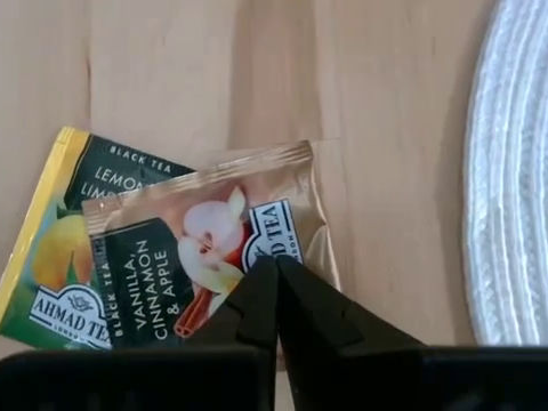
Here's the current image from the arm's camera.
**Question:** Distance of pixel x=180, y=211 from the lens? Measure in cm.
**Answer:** Its depth is about 11 centimeters.

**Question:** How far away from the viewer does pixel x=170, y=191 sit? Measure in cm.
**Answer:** The depth is 11 centimeters.

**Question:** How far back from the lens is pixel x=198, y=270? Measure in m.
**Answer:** Around 0.11 meters.

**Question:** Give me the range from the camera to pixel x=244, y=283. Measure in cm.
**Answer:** I'd say 8 centimeters.

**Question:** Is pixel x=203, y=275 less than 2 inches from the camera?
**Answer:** nope

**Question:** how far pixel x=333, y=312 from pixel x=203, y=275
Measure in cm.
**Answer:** approx 5 centimeters

